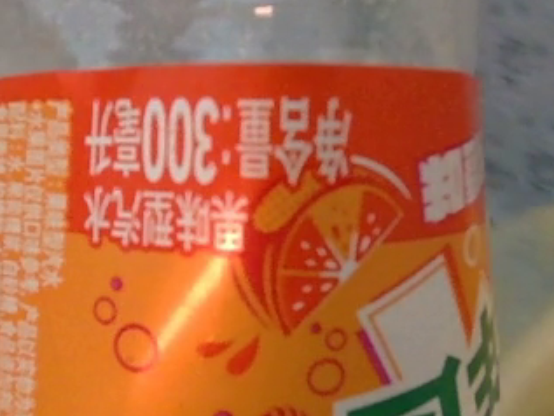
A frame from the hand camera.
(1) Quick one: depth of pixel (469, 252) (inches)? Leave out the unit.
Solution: 2.7
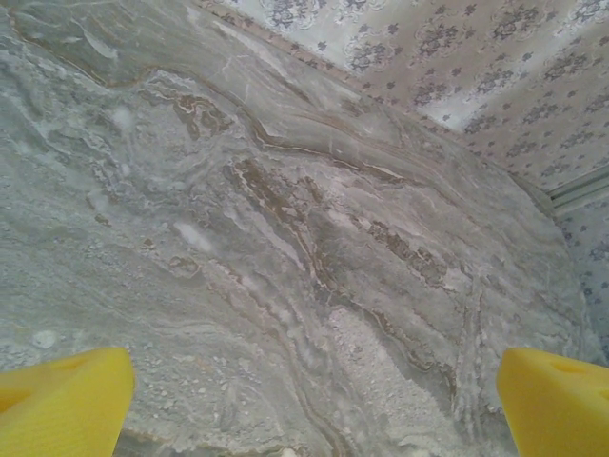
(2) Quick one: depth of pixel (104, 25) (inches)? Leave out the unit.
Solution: 12.5
